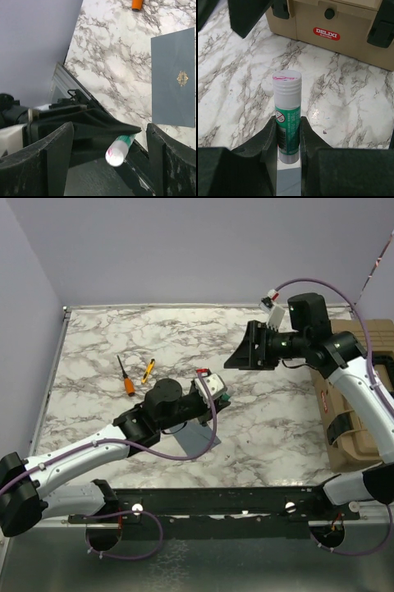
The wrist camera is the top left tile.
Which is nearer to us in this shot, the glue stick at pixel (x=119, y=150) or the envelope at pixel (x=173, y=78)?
glue stick
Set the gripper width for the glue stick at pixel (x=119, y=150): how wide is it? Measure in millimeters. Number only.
21
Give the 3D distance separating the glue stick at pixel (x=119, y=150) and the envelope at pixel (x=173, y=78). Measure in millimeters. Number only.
296
